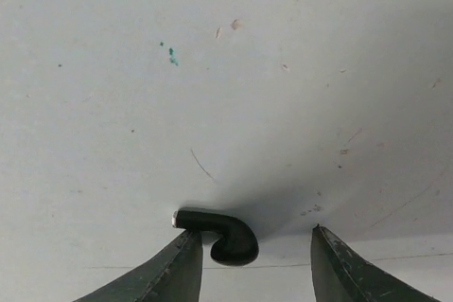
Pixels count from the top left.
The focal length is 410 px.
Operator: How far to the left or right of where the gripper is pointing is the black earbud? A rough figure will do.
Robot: 8 mm left
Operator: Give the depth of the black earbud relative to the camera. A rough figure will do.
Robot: 151 mm
